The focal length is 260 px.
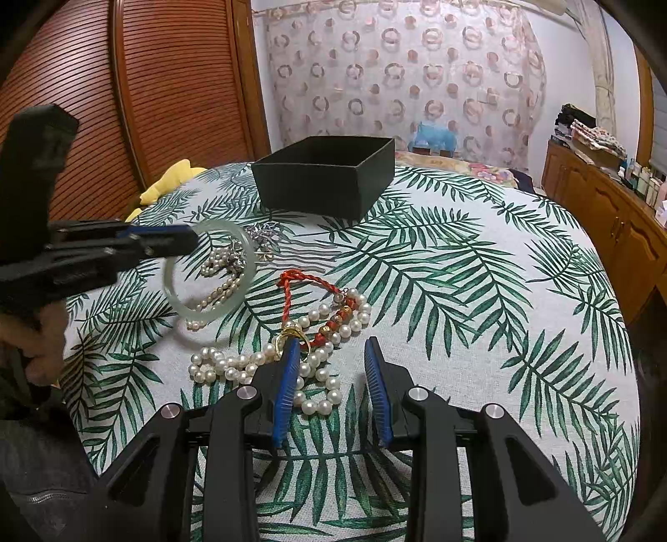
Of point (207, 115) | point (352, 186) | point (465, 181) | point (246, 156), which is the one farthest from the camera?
point (246, 156)

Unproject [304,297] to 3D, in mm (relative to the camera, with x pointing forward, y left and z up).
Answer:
(181, 20, -11)

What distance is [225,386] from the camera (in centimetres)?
13.4

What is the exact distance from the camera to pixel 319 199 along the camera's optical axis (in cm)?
24.9

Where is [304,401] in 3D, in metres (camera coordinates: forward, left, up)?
(0.119, 0.014, -0.060)

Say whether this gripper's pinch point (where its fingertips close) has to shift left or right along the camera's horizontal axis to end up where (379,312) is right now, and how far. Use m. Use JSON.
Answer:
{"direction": "right", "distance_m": 0.030}

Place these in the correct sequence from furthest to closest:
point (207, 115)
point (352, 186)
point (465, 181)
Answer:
1. point (207, 115)
2. point (465, 181)
3. point (352, 186)

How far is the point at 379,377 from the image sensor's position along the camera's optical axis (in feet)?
0.30

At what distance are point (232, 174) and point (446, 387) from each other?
474 millimetres

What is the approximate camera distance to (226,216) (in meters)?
0.29

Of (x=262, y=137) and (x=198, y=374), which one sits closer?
(x=198, y=374)

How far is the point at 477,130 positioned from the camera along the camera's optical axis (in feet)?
4.93

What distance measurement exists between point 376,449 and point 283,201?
0.823ft

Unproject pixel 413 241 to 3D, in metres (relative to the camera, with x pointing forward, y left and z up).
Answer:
(0.214, -0.071, 0.035)

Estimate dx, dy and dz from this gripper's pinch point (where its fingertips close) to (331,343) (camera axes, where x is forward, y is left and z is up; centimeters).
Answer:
(1.5, 0.1, 0.1)

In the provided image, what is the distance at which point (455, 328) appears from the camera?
0.482 feet

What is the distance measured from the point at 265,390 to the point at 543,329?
0.18 metres

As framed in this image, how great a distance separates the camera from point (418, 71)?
1.39 meters

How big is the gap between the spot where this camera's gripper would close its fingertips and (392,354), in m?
0.04

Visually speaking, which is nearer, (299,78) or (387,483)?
(387,483)

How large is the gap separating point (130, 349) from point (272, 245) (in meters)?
0.16

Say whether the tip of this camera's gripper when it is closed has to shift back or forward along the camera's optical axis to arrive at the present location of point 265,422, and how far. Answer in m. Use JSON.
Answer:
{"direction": "back", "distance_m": 0.063}

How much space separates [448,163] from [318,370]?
1.40m

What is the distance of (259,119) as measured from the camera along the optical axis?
1.33m

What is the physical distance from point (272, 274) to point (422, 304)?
116 mm

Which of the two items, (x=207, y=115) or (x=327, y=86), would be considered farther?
(x=327, y=86)

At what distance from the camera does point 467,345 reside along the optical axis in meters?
0.14
